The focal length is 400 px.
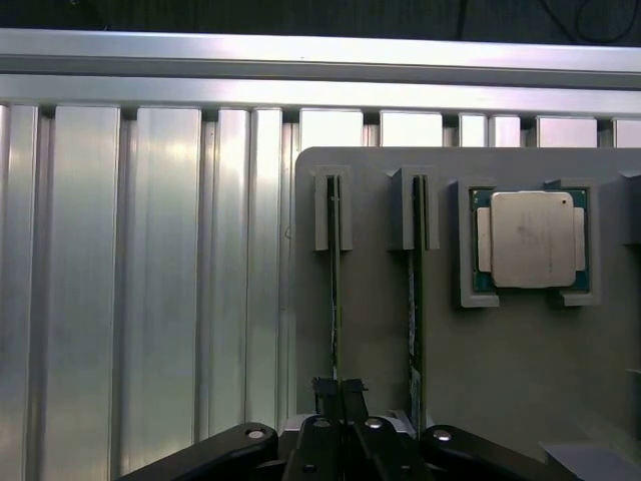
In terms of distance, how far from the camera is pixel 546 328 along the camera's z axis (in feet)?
0.609

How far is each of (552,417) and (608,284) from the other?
2.72 inches

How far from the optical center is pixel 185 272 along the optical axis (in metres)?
0.192

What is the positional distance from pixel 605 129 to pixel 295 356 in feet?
0.640

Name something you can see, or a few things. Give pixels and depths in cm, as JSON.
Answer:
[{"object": "grey holder", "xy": [381, 340], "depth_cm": 18.3}, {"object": "square processor", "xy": [530, 237], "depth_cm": 17.3}, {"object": "ram", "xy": [335, 301], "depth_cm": 17.3}, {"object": "ribbed aluminium table", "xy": [149, 280], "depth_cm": 19.1}]

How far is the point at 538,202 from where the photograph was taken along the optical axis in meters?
0.174

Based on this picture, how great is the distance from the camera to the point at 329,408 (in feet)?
0.399

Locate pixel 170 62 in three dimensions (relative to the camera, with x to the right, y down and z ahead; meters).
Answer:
(-0.074, -0.091, 0.194)

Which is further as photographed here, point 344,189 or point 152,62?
point 152,62

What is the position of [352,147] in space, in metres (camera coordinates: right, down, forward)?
(0.015, -0.047, 0.189)

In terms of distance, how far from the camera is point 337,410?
122mm

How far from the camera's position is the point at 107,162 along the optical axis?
0.192 meters

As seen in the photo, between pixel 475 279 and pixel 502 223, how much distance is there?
27mm

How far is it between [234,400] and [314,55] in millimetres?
175

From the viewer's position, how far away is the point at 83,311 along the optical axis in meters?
0.189

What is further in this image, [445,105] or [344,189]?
[445,105]

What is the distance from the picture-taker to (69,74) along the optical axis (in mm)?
195

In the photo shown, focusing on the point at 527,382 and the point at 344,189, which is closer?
the point at 344,189
